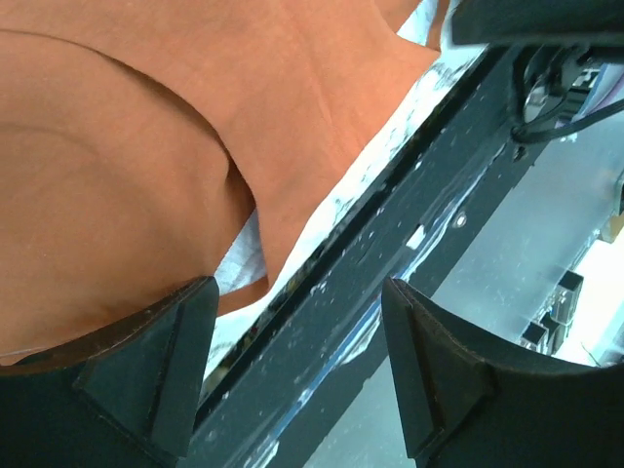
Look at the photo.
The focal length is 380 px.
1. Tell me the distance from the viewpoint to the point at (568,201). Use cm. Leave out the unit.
46.3
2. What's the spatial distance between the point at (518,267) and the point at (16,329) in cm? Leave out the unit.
45.8
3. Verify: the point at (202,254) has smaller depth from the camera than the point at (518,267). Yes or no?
Yes.
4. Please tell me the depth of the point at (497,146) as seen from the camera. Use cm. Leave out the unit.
27.1
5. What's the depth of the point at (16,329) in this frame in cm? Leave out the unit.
11.3
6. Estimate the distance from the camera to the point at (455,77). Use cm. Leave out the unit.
20.6
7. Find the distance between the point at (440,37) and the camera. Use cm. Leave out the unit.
18.3
